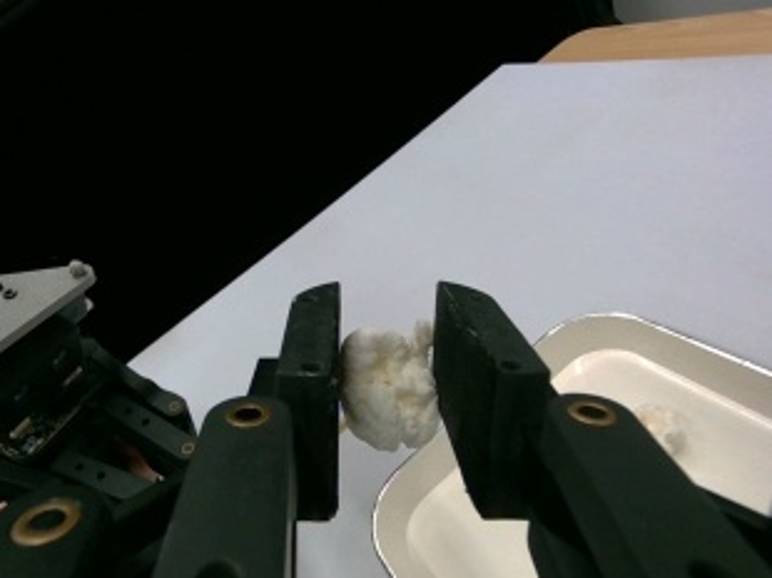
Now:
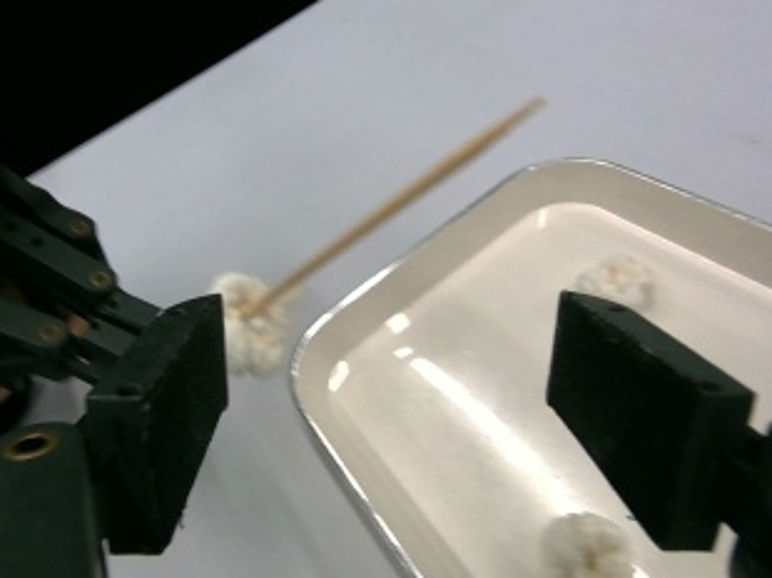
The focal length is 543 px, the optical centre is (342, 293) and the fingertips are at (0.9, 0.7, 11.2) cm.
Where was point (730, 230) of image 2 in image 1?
[745, 376]
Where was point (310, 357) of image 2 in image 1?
[386, 509]
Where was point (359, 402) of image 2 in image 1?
[430, 544]
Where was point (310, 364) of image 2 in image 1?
[386, 516]
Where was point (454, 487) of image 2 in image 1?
out of view
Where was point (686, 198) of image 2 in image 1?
[700, 347]
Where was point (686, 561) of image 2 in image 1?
out of view
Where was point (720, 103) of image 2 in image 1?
[741, 242]
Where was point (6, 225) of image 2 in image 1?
[125, 410]
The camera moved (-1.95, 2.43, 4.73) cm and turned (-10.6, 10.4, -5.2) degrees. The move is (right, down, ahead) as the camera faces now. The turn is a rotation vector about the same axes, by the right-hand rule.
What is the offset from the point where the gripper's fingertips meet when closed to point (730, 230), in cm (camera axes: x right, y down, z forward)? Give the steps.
Match in image 1: (745, 376)
Lens distortion: small
Without the rotation = (745, 376) rotated by (10.6, -10.4, 5.2) degrees = (601, 299)
Parallax in x = 601 - 730 = -129 px
Pixels from centre = 601 - 342 = 259 px
Depth = (focal length * move right - pixels from centre * move ahead) / parallax = (543 * (-1.95) - 259 * 4.73) / (-129) = (-1058.85 - 1225.07) / (-129) = -2283.92 / (-129) = 17.7 cm
Right of the camera: about 12.8 cm
Down from the camera: about -2.1 cm
From the fingertips = (right, down, depth) - fingertips = (12.8, -2.1, 17.7) - (0.9, 0.7, 11.2) = (11.9, -2.8, 6.5) cm
Is that point where the fingertips would close? no
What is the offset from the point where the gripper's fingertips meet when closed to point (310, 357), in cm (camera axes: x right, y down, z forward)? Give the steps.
Match in image 1: (386, 509)
Lens distortion: small
Without the rotation = (386, 509) rotated by (10.6, -10.4, 5.2) degrees = (273, 399)
Parallax in y = 399 - 357 = 42 px
Pixels from centre = 399 - 293 = 106 px
Depth = (focal length * move down - pixels from centre * move ahead) / parallax = (543 * 2.43 - 106 * 4.73) / 42 = (1319.49 - 501.38) / 42 = 818.11 / 42 = 19.5 cm
Right of the camera = (x - centre x) * depth / focal length = (310 - 342) * 19.5 / 543 = -1.1 cm
Down from the camera = (y - centre y) * depth / focal length = (357 - 293) * 19.5 / 543 = 2.3 cm
From the fingertips = (right, down, depth) - fingertips = (-1.1, 2.3, 19.5) - (0.9, 0.7, 11.2) = (-2.0, 1.6, 8.3) cm
Is that point where the fingertips would close? no
